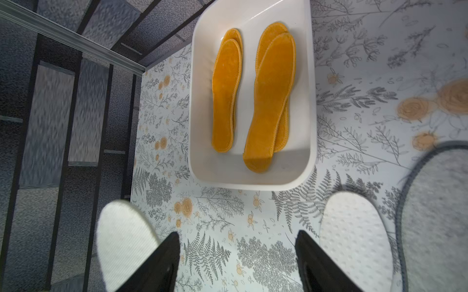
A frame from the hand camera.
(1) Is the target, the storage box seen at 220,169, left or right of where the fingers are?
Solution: left
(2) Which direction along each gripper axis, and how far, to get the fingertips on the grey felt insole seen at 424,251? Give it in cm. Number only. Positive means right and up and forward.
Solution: [21.2, -9.3, 5.5]
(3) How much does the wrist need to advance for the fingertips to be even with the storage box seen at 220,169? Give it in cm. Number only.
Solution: 24.8
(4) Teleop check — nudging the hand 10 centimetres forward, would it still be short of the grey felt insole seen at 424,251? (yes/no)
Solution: no
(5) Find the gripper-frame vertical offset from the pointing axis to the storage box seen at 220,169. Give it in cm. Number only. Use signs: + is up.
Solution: -12.0
